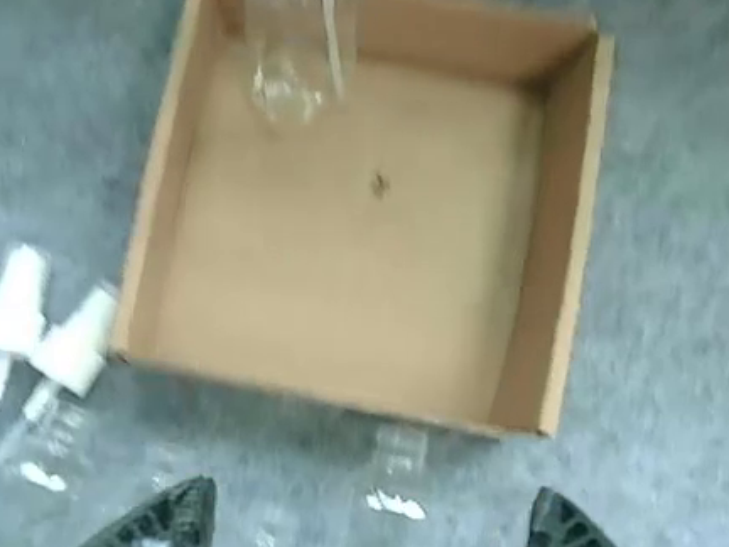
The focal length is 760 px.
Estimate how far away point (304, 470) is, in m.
0.294
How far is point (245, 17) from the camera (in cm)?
28.7
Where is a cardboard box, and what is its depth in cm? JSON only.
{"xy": [380, 260], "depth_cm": 30.4}
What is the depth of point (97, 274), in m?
0.301
